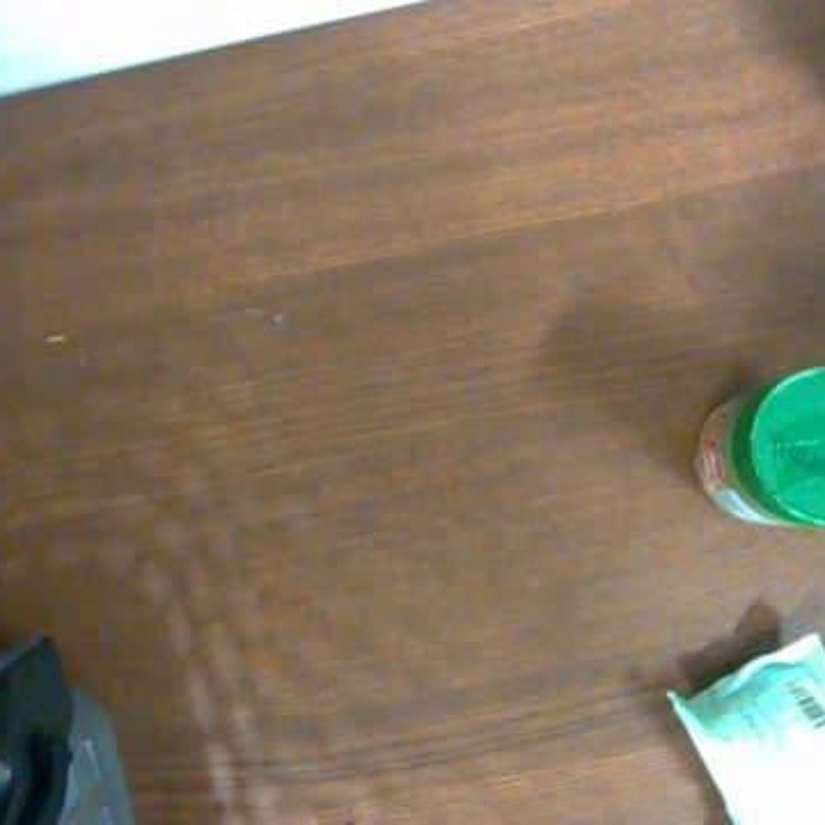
Operator: Should the TCP slide left or right to align with the pale green printed packet at [771, 723]?
Robot: right
Operator: As viewed from the wrist camera, by how much is the pale green printed packet at [771, 723] above or below the gripper's line? In centimetres, please.
Robot: down: 20.4 centimeters
Operator: how far in front of the tool tip is the pale green printed packet at [771, 723], along the approach
In centimetres, please.
Robot: 17.1 centimeters
